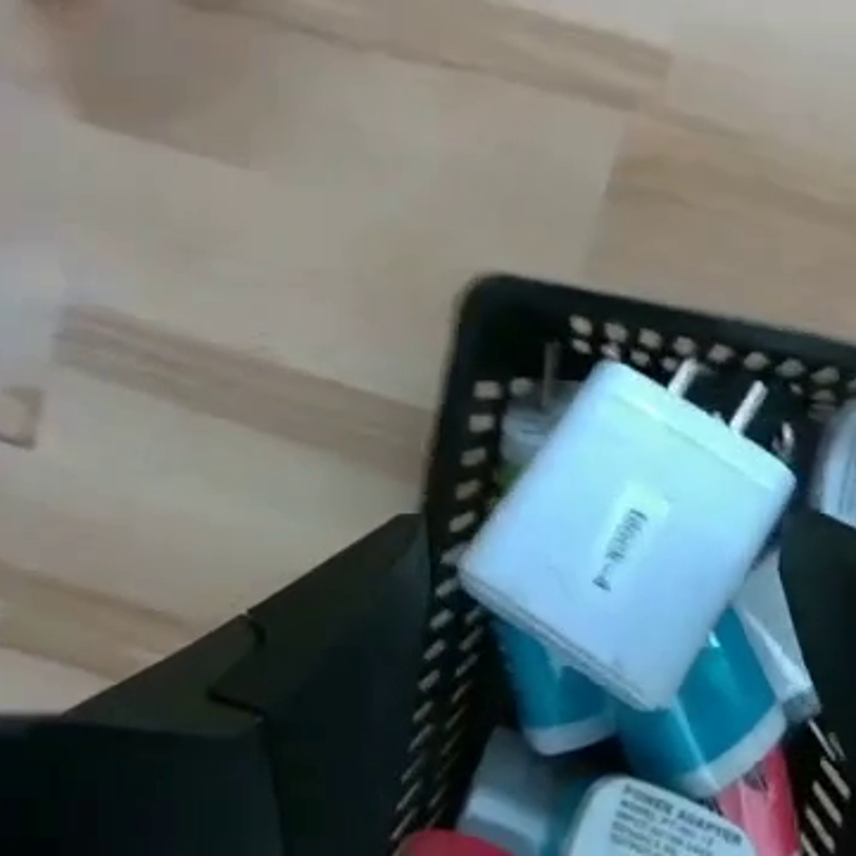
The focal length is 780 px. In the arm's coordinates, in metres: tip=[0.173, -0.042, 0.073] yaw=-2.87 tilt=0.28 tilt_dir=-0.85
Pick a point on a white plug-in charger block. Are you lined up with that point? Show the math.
White plug-in charger block: pixel (614, 548)
Where the gripper would land: (625, 523)
Gap right in the picture ~ -0.001 m
Gap up in the picture ~ -0.005 m
Picture right, in the arm's axes = (cos(yaw), sin(yaw)) = (cos(-2.87), sin(-2.87)) = (-0.963, -0.268)
Picture up, in the arm's axes = (-sin(yaw), cos(yaw)) = (0.268, -0.963)
Move = gap right * picture right + gap up * picture up = -0.001 * (-0.963, -0.268) + (-0.005) * (0.268, -0.963) = (0.000, 0.005) m
Goal = tip + move = (0.173, -0.042) + (0.000, 0.005) = (0.173, -0.037) m
Distance to move = sqrt(0.000**2 + 0.005**2) = 0.005 m
Lined up (within 0.02 m)? 0.005 < 0.02, so yes
